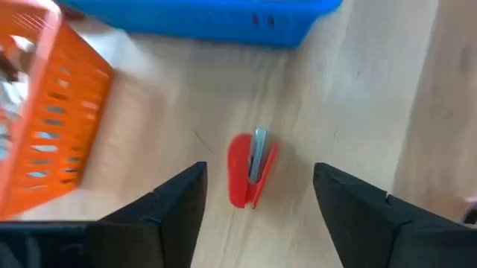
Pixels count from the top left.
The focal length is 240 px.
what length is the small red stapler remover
~0.047 metres

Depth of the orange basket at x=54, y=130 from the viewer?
~0.128 metres

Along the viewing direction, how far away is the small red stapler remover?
~0.141 metres

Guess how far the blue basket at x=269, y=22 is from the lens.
~0.106 metres

